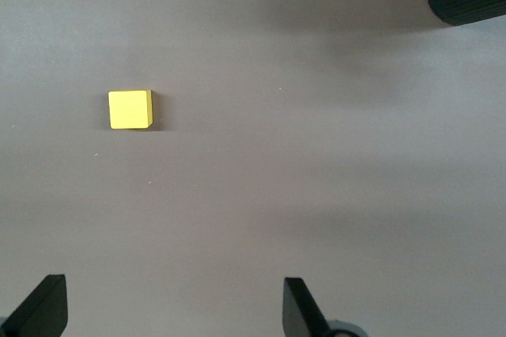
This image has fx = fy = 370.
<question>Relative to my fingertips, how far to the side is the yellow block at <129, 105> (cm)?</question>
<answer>8.2 left</answer>
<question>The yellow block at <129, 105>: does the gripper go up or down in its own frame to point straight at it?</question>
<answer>up</answer>
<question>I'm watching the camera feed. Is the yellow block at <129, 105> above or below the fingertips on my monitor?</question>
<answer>above</answer>
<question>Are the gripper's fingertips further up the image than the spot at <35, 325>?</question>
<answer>yes</answer>
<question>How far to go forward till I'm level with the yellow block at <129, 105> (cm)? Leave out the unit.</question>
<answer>33.0</answer>
